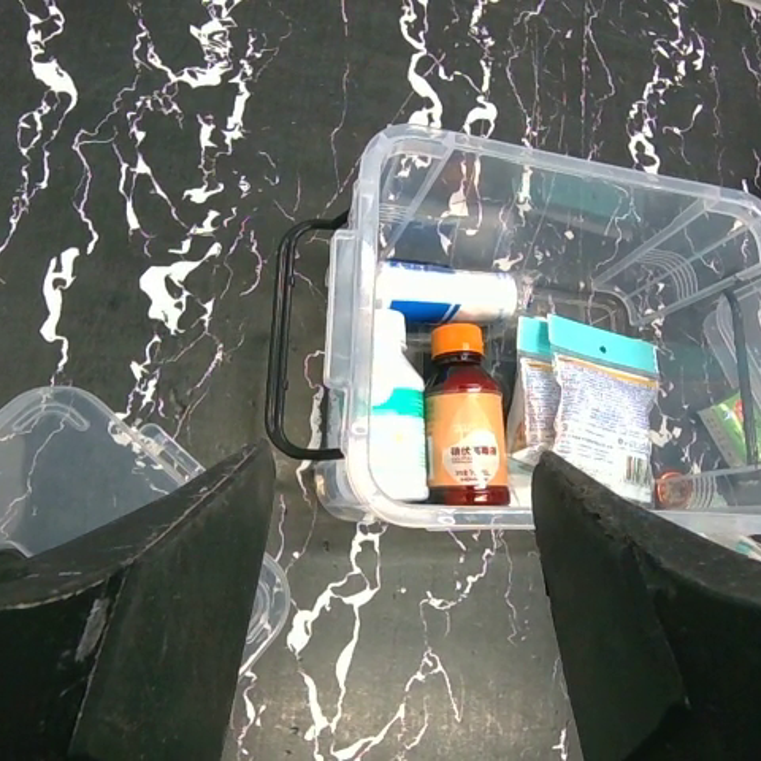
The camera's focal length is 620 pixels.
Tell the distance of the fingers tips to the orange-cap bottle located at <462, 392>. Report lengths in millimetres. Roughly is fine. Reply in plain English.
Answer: Measured from the fingertips, the orange-cap bottle located at <462, 392> is 179 mm away.
